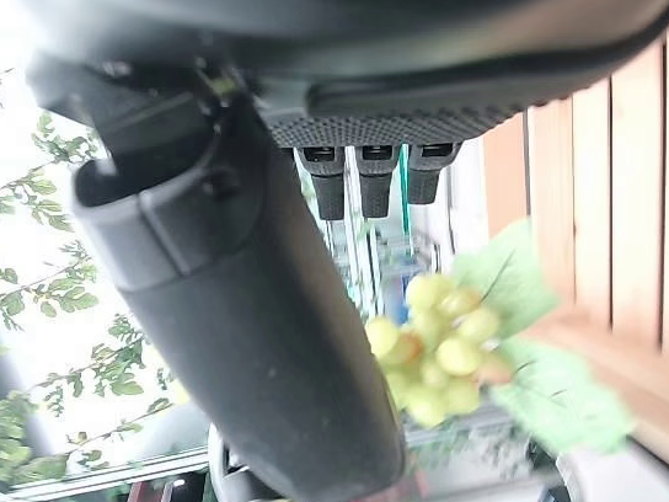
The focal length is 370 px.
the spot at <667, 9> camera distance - 1.9 in
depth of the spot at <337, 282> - 3.1 in
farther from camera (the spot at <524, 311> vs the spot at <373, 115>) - The spot at <524, 311>
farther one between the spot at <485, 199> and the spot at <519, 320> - The spot at <485, 199>
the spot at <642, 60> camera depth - 13.9 in
